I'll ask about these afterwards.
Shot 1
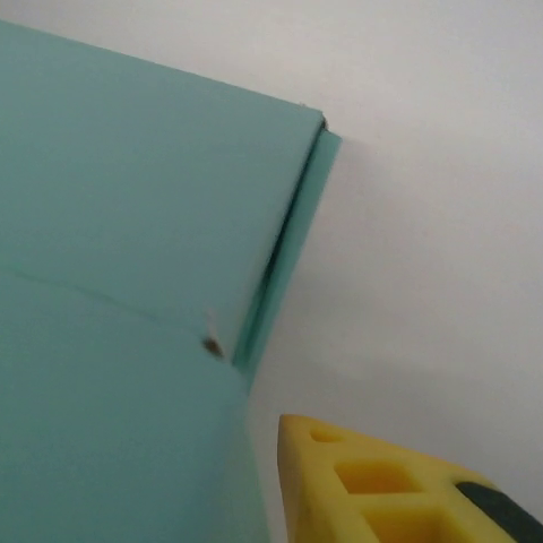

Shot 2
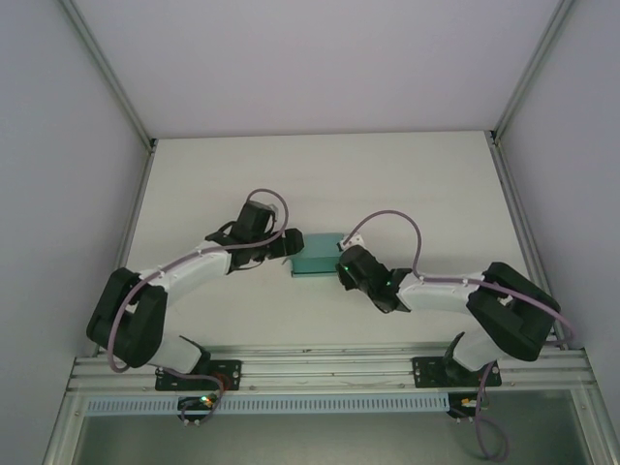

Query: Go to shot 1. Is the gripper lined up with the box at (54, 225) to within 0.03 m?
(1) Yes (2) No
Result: 2
